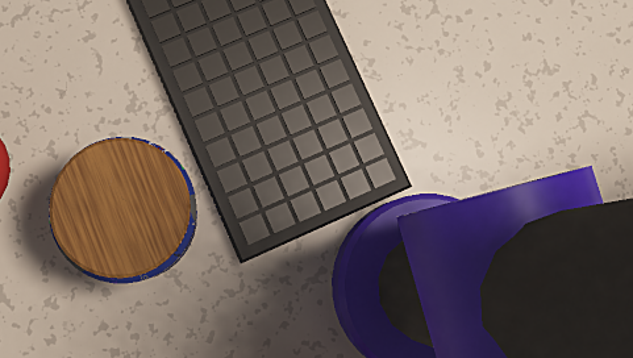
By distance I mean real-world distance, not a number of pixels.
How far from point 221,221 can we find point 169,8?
153 millimetres

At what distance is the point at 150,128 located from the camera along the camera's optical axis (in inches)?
23.69

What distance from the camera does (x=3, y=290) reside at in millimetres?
578

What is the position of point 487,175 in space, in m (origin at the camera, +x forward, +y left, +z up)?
(0.630, -0.122, 0.003)

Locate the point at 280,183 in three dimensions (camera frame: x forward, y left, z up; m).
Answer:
(0.596, 0.024, -0.003)

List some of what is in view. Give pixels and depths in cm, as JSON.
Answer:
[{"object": "jar", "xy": [123, 211], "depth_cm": 49.1}, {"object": "keyboard", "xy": [232, 24], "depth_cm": 59.9}]

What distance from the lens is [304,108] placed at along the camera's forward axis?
1.978 ft

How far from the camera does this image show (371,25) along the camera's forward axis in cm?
63.0

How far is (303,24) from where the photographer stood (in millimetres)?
606

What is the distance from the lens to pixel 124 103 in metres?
0.60

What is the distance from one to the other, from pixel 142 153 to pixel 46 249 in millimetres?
137

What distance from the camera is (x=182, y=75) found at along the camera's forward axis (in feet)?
1.94

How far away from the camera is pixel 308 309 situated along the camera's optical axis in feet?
1.98
